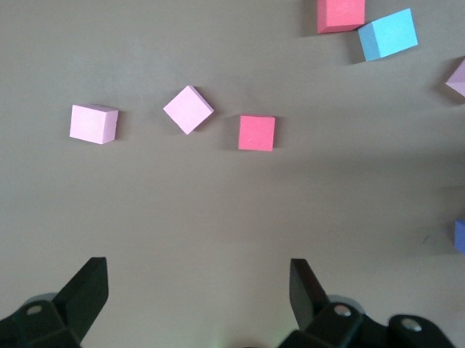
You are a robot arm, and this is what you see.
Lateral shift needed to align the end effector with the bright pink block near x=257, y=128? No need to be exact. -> From here, 8 centimetres to the right.
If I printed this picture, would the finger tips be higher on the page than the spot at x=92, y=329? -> Yes.
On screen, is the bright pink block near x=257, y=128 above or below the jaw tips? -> In the photo, the bright pink block near x=257, y=128 is above the jaw tips.
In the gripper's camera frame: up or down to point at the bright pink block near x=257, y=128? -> Shift up, then it points at the bright pink block near x=257, y=128.
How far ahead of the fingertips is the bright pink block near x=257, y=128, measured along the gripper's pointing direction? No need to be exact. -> 39 centimetres along the approach axis.
